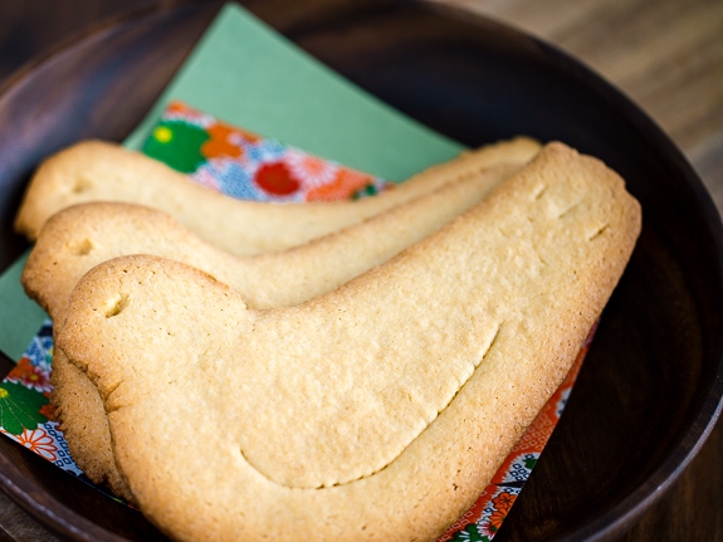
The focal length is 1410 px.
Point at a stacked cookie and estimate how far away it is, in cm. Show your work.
Location: (313, 345)
Endpoints: (57, 375), (605, 299)
Size in the image = √((605 − 57)² + (375 − 299)²) = 553 px
Actual size ≈ 10.5 cm
Depth = focal length × actual size ÷ size in the image = 1410 × 10.5 ÷ 553 = 26.8 cm
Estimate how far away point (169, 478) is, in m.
0.250
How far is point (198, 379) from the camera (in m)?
0.259
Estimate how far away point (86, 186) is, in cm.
31.2
